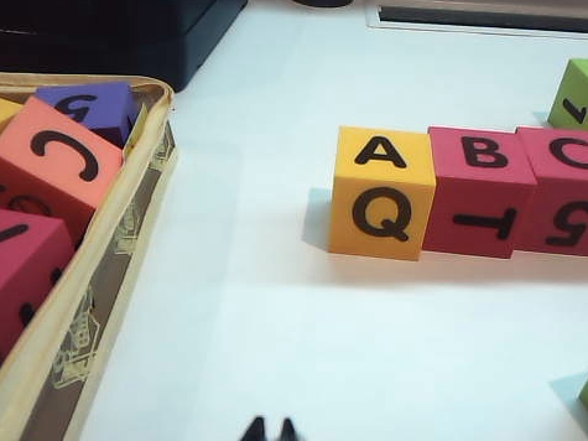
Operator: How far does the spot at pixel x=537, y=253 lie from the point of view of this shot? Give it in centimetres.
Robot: About 30.7 cm.
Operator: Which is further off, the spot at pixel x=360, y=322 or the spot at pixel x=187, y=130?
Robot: The more distant is the spot at pixel x=187, y=130.
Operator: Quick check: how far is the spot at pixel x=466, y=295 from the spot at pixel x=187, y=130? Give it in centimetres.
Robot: Around 22.4 cm.
